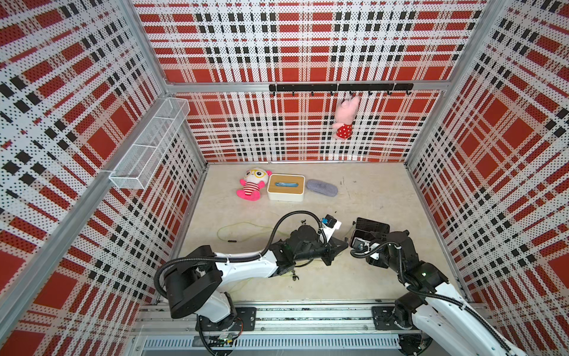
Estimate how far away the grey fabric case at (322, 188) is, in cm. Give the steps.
Endpoints: (306, 183), (337, 192)
Physical size ≈ 15.8 cm
Apparent size = sqrt((337 - 306)^2 + (192 - 183)^2) = 32 px
Focal length ≈ 220 px
Depth = focal length * physical size / apparent size = 220 * 15.8 / 32 = 108.6 cm
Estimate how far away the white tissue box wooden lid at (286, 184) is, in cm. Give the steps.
Endpoints: (267, 184), (305, 184)
Physical size ≈ 18.5 cm
Apparent size = 305 - 267 = 38 px
Depth = focal length * physical size / apparent size = 220 * 18.5 / 38 = 107.1 cm
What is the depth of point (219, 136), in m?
1.138
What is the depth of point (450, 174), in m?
0.950
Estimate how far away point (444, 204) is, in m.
0.988
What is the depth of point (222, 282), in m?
0.437
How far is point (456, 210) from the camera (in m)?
0.912
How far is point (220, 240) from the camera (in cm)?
94.8
